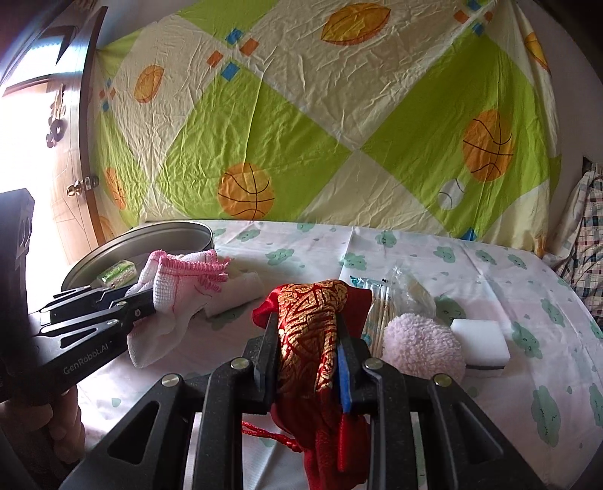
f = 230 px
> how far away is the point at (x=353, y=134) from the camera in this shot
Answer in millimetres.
388 mm.
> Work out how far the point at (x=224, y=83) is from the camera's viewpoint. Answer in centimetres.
37.8 cm.
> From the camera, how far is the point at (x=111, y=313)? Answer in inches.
4.0 in.
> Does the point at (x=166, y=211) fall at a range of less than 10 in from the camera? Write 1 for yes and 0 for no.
0
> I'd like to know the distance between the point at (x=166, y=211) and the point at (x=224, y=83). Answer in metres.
0.407 m.
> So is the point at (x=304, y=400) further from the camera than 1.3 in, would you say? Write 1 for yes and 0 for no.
1
